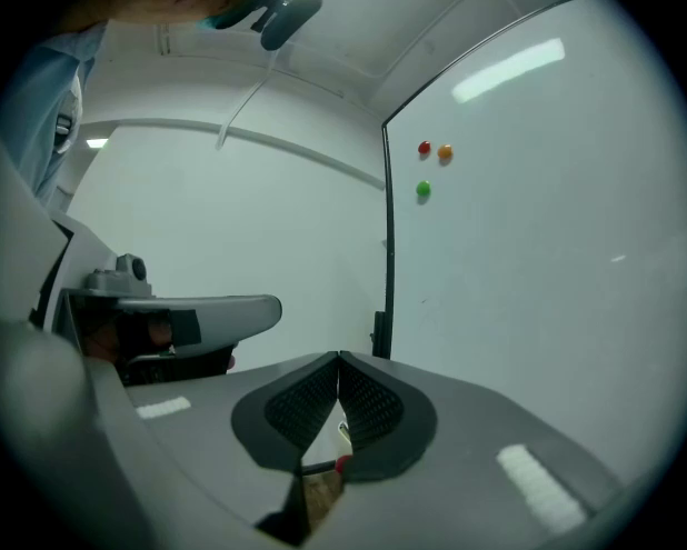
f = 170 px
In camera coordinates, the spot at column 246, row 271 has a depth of 736 mm.
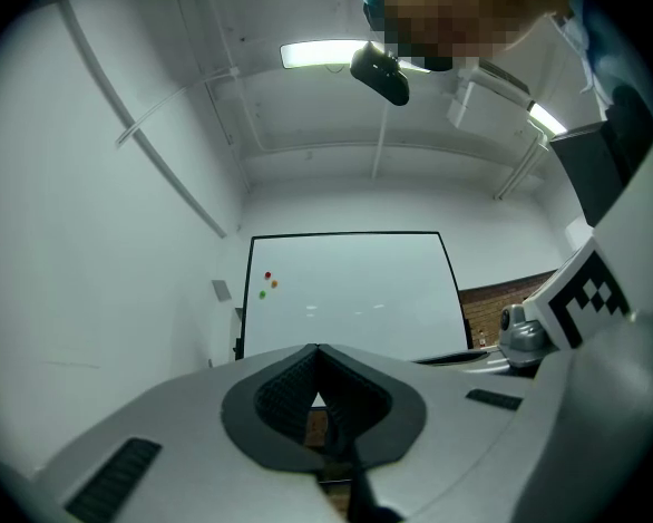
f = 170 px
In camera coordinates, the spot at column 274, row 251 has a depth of 884 mm.
